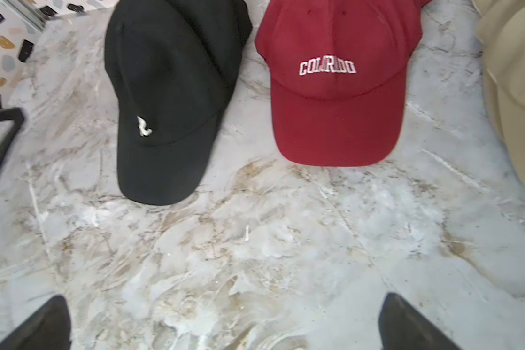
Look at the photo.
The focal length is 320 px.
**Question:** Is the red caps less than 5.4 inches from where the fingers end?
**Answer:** no

